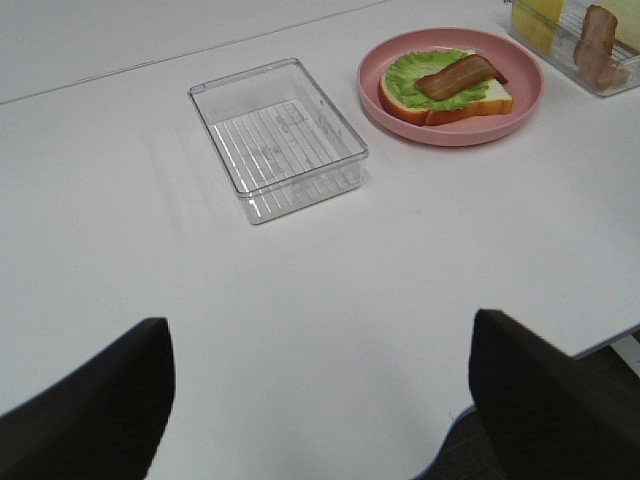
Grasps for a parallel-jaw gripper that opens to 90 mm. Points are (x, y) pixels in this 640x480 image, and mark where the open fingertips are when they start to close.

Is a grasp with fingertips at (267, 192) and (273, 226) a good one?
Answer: Yes

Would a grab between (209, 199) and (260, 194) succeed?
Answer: No

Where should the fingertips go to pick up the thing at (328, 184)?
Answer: [[316, 139], [357, 126]]

